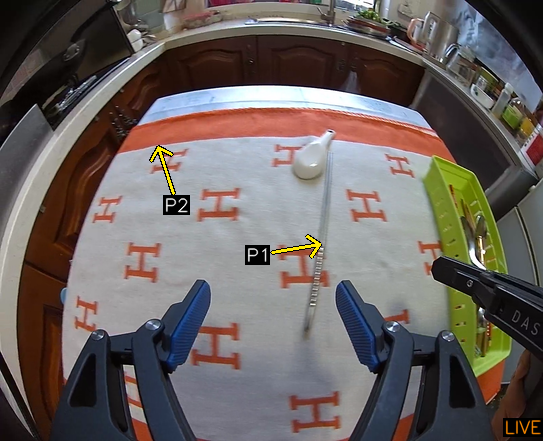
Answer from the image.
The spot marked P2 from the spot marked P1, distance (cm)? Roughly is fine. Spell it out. twenty-eight centimetres
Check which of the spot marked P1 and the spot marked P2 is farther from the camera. the spot marked P2
